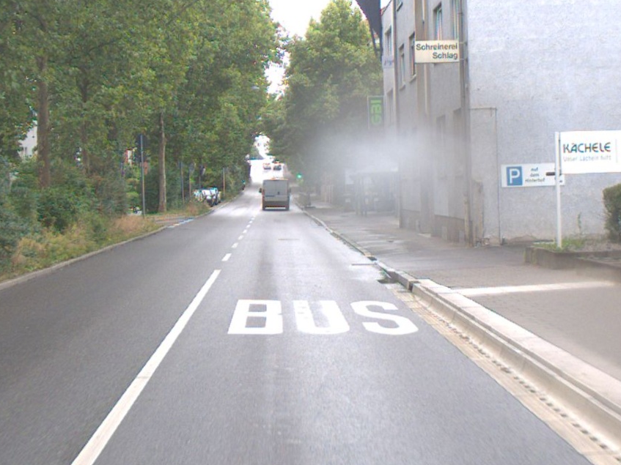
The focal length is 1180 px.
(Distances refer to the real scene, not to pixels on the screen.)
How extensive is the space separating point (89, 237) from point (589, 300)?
18.9 metres

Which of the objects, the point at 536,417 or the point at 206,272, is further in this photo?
the point at 206,272

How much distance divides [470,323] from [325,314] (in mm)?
1992

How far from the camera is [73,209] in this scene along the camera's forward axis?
30303 mm

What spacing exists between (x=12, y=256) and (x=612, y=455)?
15.9 meters

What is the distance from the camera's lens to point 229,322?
45.2 feet

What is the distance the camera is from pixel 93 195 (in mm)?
36881

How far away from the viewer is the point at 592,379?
8528 millimetres

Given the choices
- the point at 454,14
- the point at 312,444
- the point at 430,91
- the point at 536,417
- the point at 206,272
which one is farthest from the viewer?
the point at 430,91

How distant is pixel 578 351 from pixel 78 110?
98.9ft

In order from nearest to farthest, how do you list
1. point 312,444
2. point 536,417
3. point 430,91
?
point 312,444, point 536,417, point 430,91

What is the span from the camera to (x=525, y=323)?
12008 millimetres

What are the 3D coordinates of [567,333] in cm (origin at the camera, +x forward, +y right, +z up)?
(1105, 238, -89)

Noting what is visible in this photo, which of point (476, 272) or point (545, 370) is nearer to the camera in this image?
point (545, 370)

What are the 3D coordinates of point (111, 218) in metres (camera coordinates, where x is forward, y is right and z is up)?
(35.33, -5.96, 0.40)

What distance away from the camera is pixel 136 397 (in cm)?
879

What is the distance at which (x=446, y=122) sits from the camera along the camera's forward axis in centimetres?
3265

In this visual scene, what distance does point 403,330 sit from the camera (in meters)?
13.1

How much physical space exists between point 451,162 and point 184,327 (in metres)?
19.0

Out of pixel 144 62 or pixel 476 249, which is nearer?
pixel 476 249

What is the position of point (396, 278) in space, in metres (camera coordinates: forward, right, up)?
(20.25, 1.47, -0.75)

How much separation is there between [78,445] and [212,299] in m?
9.44

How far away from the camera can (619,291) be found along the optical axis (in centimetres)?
1427
